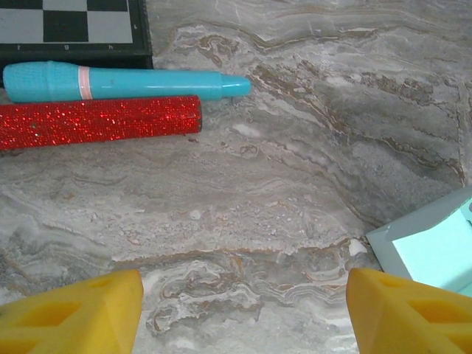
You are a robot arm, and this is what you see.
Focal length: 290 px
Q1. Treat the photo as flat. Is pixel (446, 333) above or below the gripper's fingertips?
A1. Pixel (446, 333) appears below the gripper's fingertips in the photo.

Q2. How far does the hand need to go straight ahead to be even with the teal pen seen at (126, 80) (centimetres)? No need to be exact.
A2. 23cm.

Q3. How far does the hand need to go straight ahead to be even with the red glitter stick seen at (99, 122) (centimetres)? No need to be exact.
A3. 19cm.

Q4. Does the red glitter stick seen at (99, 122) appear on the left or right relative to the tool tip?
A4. I'd say left.

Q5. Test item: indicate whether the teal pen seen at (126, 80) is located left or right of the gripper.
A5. Left, that's it.

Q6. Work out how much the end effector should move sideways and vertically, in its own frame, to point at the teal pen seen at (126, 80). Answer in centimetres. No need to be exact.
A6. It's 12cm to the left and 4cm up.

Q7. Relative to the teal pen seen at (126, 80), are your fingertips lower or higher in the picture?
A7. In the picture, the fingertips appear lower than the teal pen seen at (126, 80).

